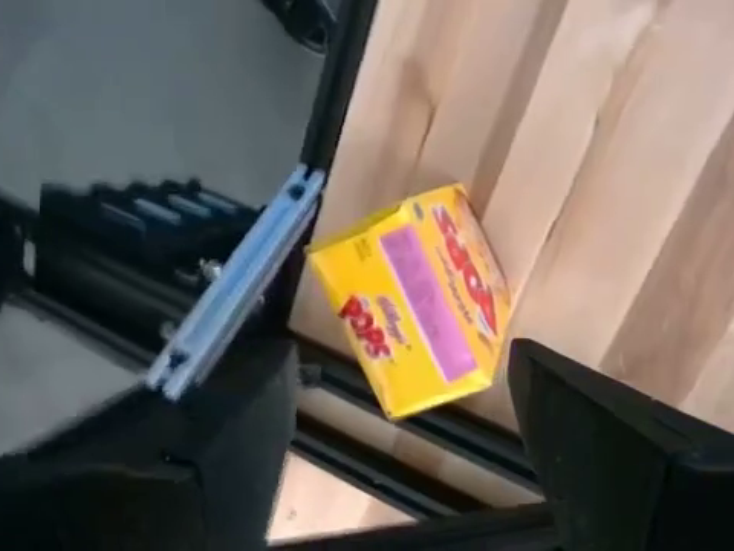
Question: the yellow cereal box or point (90,118) nearer to camera
Answer: The yellow cereal box

Question: Now find how far point (147,136) is from point (430,302). Measure in inches. Roughly is fine. Say it as you would aloud.
Answer: Eleven inches

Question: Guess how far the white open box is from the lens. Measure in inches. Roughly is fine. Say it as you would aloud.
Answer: No white open box in view

Question: If I'm looking through this camera, how far away is point (78,193)? Measure in inches. Roughly is fine. Say it as you would aloud.
Answer: Fifteen inches

